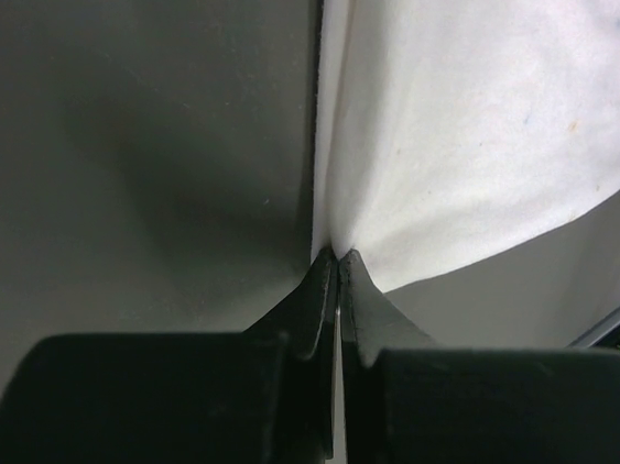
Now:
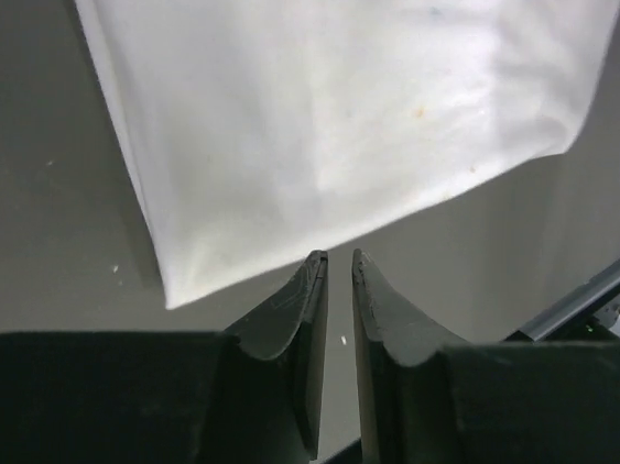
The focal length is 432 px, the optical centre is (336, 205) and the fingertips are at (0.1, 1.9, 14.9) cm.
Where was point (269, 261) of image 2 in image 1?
[423, 270]
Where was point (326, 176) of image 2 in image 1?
[489, 185]
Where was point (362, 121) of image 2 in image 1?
[533, 129]
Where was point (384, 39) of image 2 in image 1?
[576, 45]
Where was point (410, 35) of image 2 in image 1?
[594, 45]
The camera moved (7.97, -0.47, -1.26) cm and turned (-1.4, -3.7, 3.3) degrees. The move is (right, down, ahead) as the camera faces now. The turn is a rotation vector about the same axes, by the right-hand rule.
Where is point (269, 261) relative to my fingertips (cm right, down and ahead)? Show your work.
Same point in image 1: (423, 270)
Lens distortion: small
Corrected for the turn = (423, 270) rotated by (1.4, 3.7, -3.3) degrees = (455, 254)
Disparity in x = 455 - 269 = 186 px
Pixels from centre = 455 - 336 = 119 px
Depth = (focal length * move right - pixels from centre * move ahead) / disparity = (432 * 7.97 - 119 * (-1.26)) / 186 = (3443.04 - (-149.94)) / 186 = 3592.98 / 186 = 19.3 cm
Right of the camera = (x - centre x) * depth / focal length = (269 - 336) * 19.3 / 432 = -3.0 cm
Down from the camera = (y - centre y) * depth / focal length = (261 - 205) * 19.3 / 432 = 2.5 cm
Offset = (right, down, depth) - fingertips = (-3.0, 2.5, 19.3) - (0.1, 1.9, 14.9) = (-3.1, 0.6, 4.4) cm
If I closed now, would that point be between the fingertips? no
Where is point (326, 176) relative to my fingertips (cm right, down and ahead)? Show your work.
Same point in image 1: (489, 185)
Lens distortion: small
Corrected for the turn = (489, 185) rotated by (1.4, 3.7, -3.3) degrees = (520, 164)
Disparity in x = 520 - 326 = 194 px
Pixels from centre = 520 - 336 = 184 px
Depth = (focal length * move right - pixels from centre * move ahead) / disparity = (432 * 7.97 - 184 * (-1.26)) / 194 = (3443.04 - (-231.84)) / 194 = 3674.88 / 194 = 18.9 cm
Right of the camera = (x - centre x) * depth / focal length = (326 - 336) * 18.9 / 432 = -0.4 cm
Down from the camera = (y - centre y) * depth / focal length = (176 - 205) * 18.9 / 432 = -1.3 cm
Offset = (right, down, depth) - fingertips = (-0.4, -1.3, 18.9) - (0.1, 1.9, 14.9) = (-0.5, -3.2, 4.0) cm
If I closed now, would that point be between the fingertips? no
